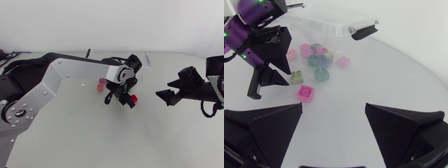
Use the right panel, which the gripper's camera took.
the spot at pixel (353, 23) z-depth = 13.9 cm.
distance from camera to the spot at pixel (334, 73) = 31.7 cm.
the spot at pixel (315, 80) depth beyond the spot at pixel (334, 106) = 4.8 cm.
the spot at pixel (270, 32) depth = 12.0 cm.
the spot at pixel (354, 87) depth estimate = 29.0 cm.
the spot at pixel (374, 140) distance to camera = 19.6 cm.
